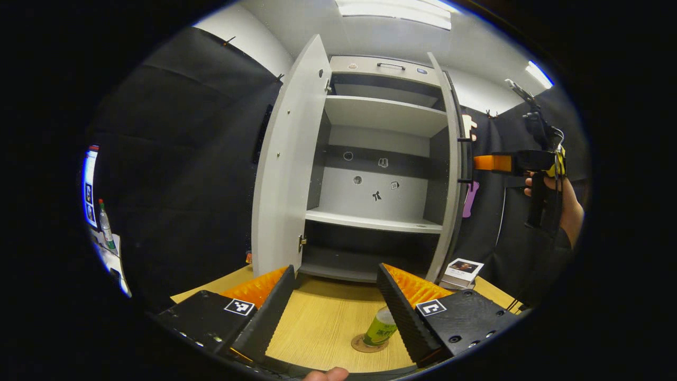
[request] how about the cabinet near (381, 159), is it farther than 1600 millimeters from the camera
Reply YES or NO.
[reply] NO
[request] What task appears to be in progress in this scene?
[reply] Someone appears to be using hand-held grippers to open a cabinet, possibly to put a cup inside.
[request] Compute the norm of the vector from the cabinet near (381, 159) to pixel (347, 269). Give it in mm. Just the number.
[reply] 531
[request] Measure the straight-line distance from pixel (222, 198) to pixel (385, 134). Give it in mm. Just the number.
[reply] 984
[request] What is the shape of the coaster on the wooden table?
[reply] Round
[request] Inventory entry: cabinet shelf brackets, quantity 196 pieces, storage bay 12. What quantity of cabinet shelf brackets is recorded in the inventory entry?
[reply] The recorded quantity is 196 pieces.
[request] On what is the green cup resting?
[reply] A coaster
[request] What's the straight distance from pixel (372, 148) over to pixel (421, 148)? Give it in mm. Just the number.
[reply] 233
